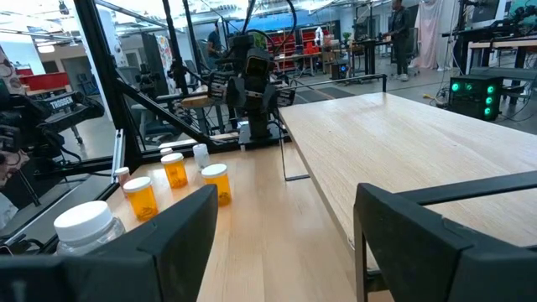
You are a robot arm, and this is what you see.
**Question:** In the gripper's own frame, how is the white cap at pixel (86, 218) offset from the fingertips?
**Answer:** 194 mm to the left / 102 mm down / 133 mm forward

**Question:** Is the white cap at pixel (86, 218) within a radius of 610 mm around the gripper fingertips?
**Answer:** yes

